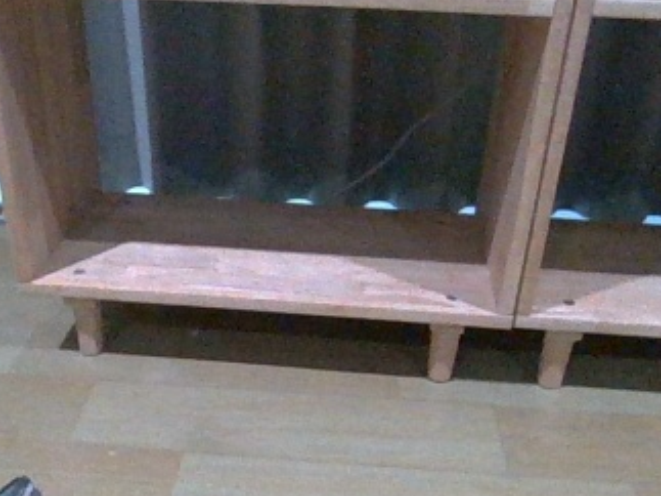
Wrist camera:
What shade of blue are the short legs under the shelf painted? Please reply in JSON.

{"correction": "The legs are not blue", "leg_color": "light wood tone"}

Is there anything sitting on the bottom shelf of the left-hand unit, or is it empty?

It's empty

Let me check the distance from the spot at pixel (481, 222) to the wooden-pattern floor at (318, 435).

Approx. 16.6 inches

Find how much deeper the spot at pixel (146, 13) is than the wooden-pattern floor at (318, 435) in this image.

Approx. 8.3 inches

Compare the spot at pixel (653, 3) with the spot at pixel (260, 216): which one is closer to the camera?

The spot at pixel (653, 3)

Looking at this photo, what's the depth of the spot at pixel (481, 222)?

Approx. 46.9 inches

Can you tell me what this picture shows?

It shows the lower part of wooden shelving units on short legs, standing on a wood-patterned floor in front of a dark, curtain-like backdrop.

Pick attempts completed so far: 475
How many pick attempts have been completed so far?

475 pick attempts

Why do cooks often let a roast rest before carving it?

Resting helps the meat hold on to its juices when it is cut.

